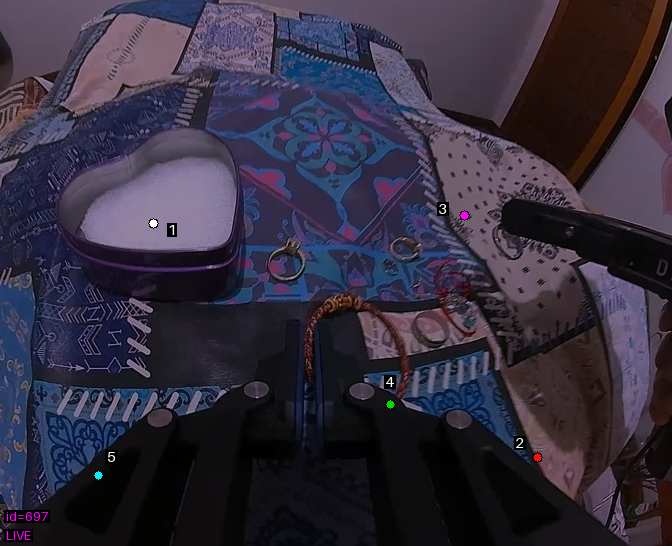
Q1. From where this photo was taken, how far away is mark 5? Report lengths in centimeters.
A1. ~4.1 centimeters

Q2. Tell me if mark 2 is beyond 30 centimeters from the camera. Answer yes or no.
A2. No

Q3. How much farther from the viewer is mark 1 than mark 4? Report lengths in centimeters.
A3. ~4.8 centimeters

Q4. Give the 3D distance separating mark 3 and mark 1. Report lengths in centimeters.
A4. ~24.0 centimeters

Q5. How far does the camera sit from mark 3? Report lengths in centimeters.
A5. ~25.6 centimeters

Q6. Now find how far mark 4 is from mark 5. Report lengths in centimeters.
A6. ~7.4 centimeters

